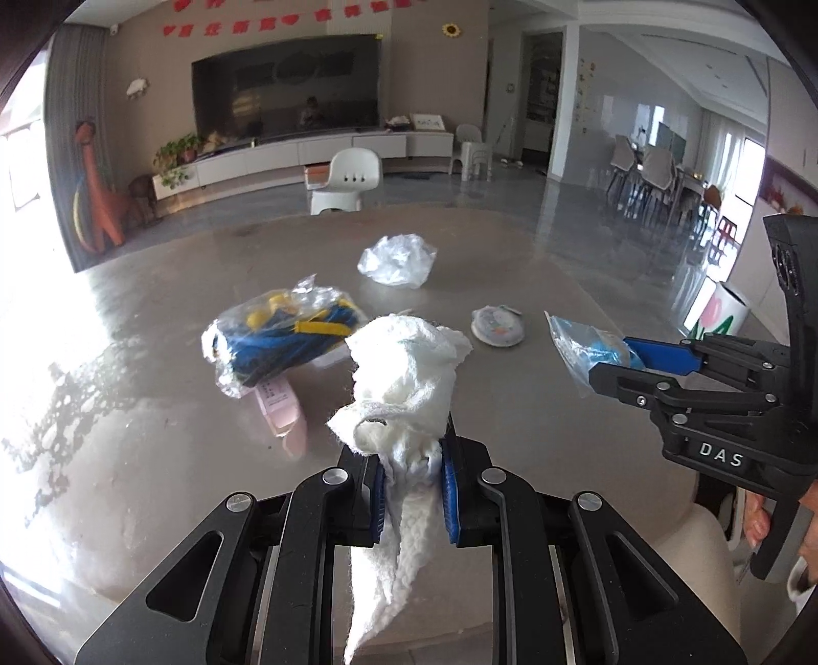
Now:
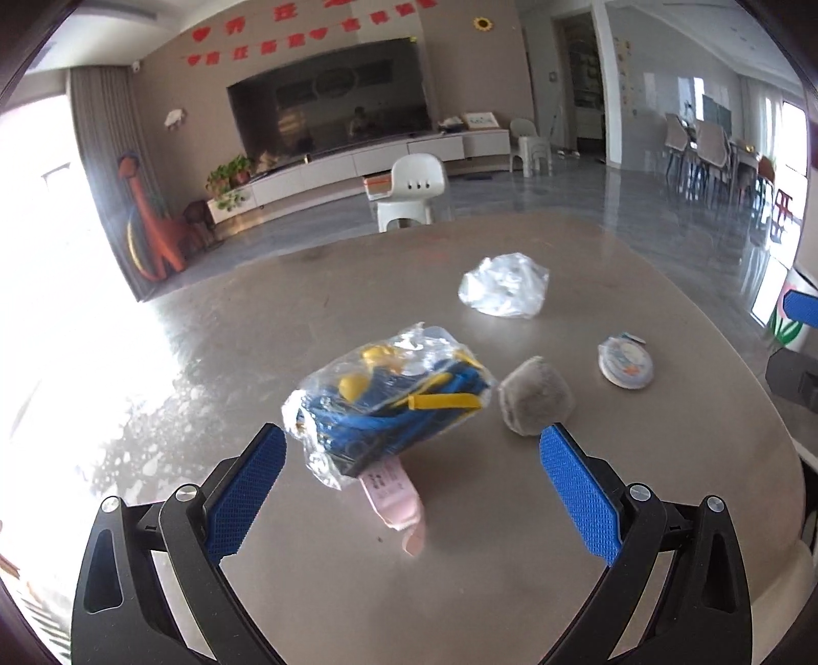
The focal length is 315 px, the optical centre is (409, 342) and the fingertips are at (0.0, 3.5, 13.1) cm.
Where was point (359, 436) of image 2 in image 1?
[257, 352]
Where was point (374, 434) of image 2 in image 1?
[267, 351]
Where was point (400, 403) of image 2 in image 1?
[290, 328]
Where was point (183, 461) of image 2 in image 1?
[117, 396]
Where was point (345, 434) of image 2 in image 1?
[247, 352]
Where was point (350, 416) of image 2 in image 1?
[252, 338]
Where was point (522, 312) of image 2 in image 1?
[409, 281]
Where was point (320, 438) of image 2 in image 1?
[229, 360]
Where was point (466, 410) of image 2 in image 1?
[340, 338]
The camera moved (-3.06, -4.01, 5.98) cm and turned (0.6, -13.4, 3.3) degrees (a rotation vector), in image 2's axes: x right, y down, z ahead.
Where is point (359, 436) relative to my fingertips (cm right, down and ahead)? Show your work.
In image 1: (257, 352)
Lens distortion: small
With the camera's turn undone = (257, 352) rotated by (-0.6, 13.4, -3.3) degrees = (341, 360)
Disparity in y = 360 − 436 = -76 px
Pixels from centre = 360 − 342 = 18 px
Depth = (focal length × move down − pixels from centre × move ahead) ÷ disparity = (315 × (-4.01) − 18 × 5.98) ÷ (-76) = (-1263.15 − 107.64) ÷ (-76) = -1370.79 ÷ (-76) = 18.0 cm
Right of the camera ≈ -3.0 cm
Down from the camera ≈ 5.6 cm
Offset = (right, down, depth) − fingertips = (-3.0, 5.6, 18.0) − (0.0, 3.5, 13.1) = (-3.0, 2.1, 4.9) cm
Between the fingers? no
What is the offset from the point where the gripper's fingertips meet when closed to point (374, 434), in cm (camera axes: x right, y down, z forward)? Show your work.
In image 1: (267, 351)
Lens distortion: small
With the camera's turn undone = (267, 351) rotated by (-0.6, 13.4, -3.3) degrees = (349, 359)
Disparity in y = 359 − 434 = -75 px
Pixels from centre = 359 − 342 = 17 px
Depth = (focal length × move down − pixels from centre × move ahead) ÷ disparity = (315 × (-4.01) − 17 × 5.98) ÷ (-75) = (-1263.15 − 101.66) ÷ (-75) = -1364.81 ÷ (-75) = 18.2 cm
Right of the camera = (x − centre x) × depth ÷ focal length = (374 − 409) × 18.2 ÷ 315 = -2.0 cm
Down from the camera = (y − centre y) × depth ÷ focal length = (434 − 342) × 18.2 ÷ 315 = 5.3 cm
Offset = (right, down, depth) − fingertips = (-2.0, 5.3, 18.2) − (0.0, 3.5, 13.1) = (-2.0, 1.8, 5.1) cm
Between the fingers? no
